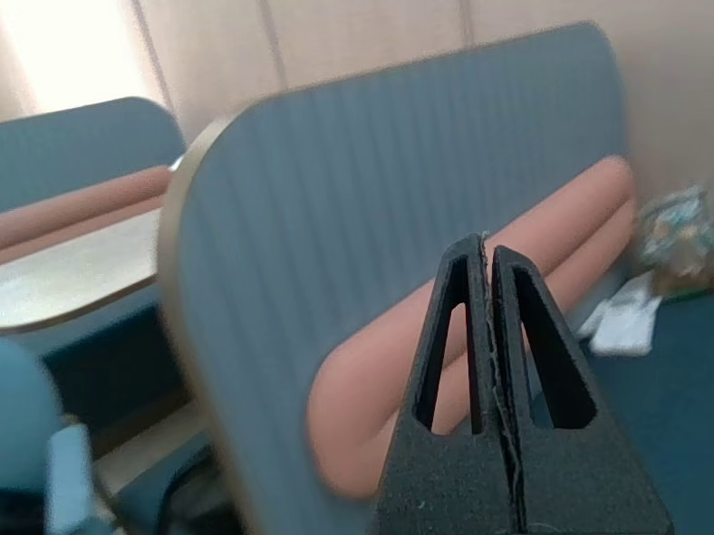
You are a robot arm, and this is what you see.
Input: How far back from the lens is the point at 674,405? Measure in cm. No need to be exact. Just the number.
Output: 94
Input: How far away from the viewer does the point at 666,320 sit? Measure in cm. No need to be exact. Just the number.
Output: 119
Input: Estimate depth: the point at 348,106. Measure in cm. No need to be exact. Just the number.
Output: 64
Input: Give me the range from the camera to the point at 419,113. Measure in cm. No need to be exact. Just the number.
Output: 73
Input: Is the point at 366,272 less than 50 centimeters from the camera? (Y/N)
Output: N
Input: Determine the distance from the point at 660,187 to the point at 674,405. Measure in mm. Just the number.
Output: 625
